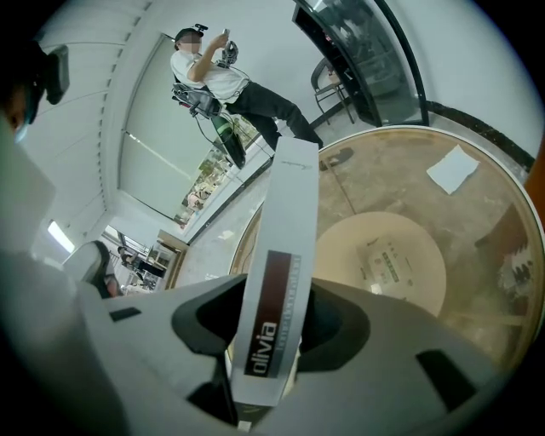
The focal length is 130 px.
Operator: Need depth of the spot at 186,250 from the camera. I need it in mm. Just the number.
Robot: 3304
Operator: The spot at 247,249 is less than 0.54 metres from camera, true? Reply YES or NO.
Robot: YES.
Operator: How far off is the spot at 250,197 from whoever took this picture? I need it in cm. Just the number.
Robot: 178
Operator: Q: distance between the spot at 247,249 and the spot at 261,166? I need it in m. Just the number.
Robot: 1.68
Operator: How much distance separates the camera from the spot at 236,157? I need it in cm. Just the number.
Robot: 83
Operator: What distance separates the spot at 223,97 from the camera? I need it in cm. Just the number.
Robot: 61
